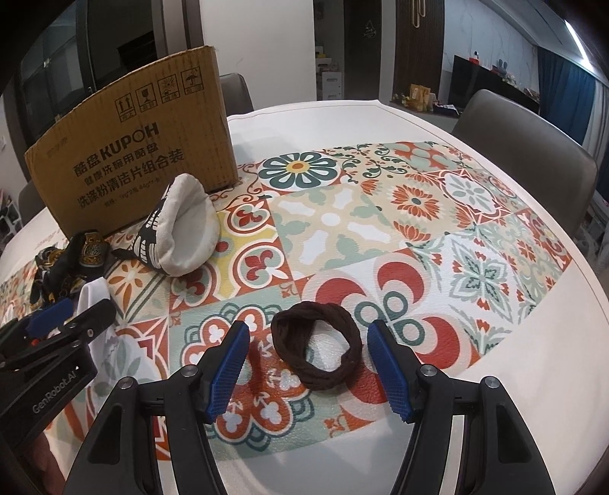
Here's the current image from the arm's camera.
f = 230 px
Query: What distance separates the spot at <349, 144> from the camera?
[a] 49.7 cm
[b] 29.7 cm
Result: b
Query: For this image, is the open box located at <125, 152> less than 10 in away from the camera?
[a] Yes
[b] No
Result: a
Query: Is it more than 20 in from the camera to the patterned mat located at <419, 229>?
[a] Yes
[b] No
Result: b
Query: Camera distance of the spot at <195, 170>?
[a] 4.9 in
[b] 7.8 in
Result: b
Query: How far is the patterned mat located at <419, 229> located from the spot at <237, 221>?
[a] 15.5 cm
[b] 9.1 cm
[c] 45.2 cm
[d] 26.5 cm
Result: a
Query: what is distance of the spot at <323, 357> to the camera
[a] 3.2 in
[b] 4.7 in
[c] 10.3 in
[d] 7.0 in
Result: b
